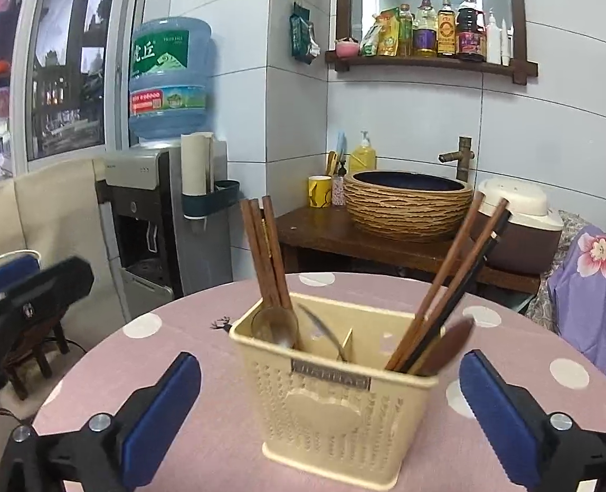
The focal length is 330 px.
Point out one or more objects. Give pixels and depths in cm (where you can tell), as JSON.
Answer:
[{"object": "woven basin", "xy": [408, 206], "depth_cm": 75.6}, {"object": "cream plastic utensil holder", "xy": [334, 407], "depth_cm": 19.8}, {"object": "rice cooker", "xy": [519, 227], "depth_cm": 57.1}, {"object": "wooden spoon", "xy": [451, 343], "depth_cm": 15.1}, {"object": "water dispenser", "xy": [144, 217]}, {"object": "metal spoon", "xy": [276, 328], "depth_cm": 25.6}]

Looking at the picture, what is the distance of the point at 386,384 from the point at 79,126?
1206 mm

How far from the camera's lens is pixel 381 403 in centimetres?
18.2

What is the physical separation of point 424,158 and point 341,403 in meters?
1.07

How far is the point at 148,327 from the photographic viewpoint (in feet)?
1.55

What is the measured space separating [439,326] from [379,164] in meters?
1.05

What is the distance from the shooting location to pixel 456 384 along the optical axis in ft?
1.13

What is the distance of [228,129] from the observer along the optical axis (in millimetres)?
983

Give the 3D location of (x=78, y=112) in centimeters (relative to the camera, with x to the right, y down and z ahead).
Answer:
(-79.9, -47.5, 86.9)

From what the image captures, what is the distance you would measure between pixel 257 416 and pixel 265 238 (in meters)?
0.15

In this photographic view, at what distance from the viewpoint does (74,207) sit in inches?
33.96

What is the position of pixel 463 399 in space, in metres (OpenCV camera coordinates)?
(0.188, 0.181, 0.318)

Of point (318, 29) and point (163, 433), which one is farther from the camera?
point (318, 29)

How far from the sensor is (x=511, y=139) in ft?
2.97

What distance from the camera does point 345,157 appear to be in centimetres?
123.0

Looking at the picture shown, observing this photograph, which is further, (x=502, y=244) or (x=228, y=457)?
(x=502, y=244)

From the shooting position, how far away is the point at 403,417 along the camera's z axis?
18.1 centimetres

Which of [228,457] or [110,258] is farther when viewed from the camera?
[110,258]
